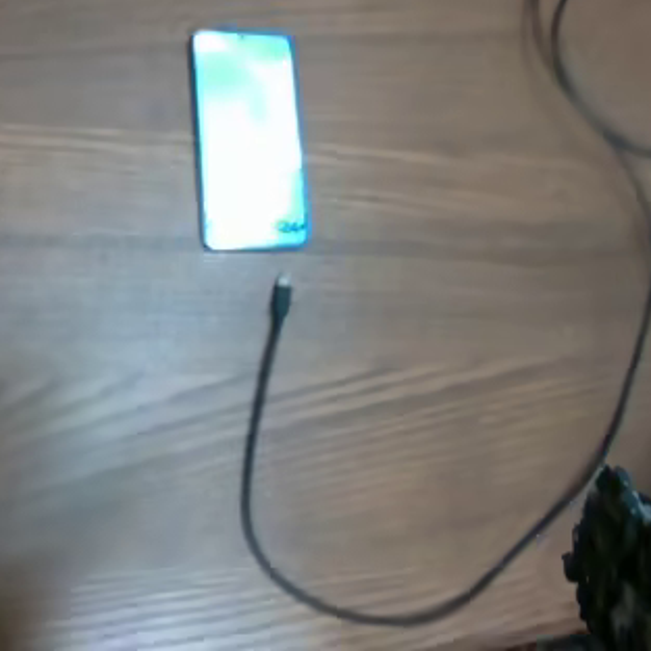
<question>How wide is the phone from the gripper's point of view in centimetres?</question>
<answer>Roughly 7.3 cm</answer>
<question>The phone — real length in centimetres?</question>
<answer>Roughly 15.5 cm</answer>
